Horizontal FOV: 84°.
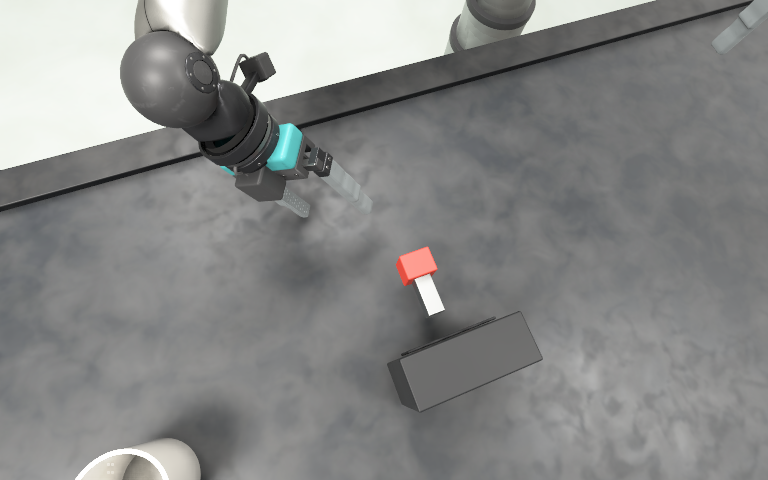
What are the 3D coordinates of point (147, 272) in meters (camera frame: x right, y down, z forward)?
(-0.285, 0.039, 0.514)

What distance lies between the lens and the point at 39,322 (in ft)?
1.594

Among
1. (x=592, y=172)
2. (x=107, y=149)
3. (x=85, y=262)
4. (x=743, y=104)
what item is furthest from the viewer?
(x=743, y=104)

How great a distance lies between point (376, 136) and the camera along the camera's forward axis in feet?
1.968

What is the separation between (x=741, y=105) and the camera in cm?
67.6

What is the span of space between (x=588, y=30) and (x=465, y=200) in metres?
0.368

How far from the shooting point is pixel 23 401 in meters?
0.460

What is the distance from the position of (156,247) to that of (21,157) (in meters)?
1.362

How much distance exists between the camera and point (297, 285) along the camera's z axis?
0.525 m

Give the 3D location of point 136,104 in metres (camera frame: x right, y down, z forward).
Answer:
(-0.180, -0.098, 0.309)

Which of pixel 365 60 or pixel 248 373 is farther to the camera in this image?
pixel 365 60

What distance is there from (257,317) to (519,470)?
0.349m

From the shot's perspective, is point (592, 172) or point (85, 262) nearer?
point (85, 262)

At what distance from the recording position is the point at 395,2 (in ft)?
5.933

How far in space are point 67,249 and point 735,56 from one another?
103.3 cm

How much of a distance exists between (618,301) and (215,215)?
53.3 centimetres

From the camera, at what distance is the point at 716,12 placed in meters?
0.729

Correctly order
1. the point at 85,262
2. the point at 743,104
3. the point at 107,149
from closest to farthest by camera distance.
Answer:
the point at 85,262, the point at 107,149, the point at 743,104

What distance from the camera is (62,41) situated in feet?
5.266

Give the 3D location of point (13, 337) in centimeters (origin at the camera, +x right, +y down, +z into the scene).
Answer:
(-41.6, 10.9, 47.9)

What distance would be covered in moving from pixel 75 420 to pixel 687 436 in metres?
0.700

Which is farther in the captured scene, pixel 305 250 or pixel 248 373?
pixel 305 250

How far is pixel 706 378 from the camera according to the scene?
1.757 feet
